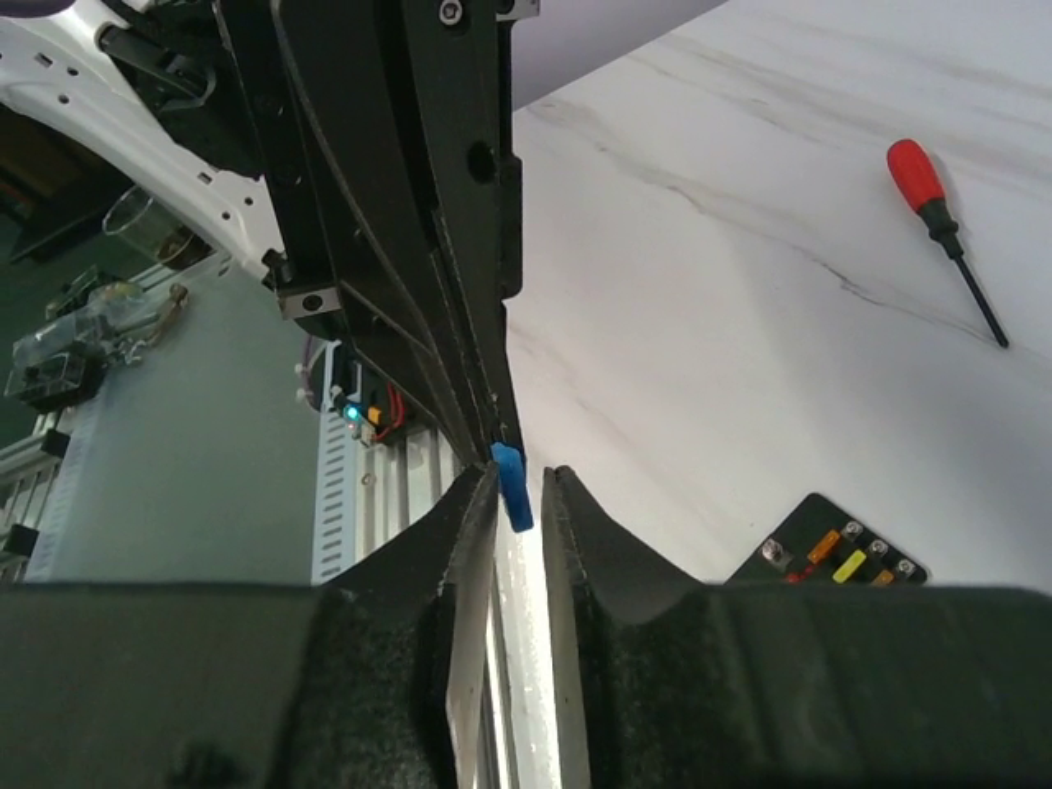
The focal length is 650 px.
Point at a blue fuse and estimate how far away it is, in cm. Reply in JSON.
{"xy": [510, 459], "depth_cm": 15.6}
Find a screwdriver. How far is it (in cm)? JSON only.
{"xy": [911, 168], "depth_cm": 42.4}
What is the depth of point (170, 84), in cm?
26.5
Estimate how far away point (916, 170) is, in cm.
42.1
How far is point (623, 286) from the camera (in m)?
0.514
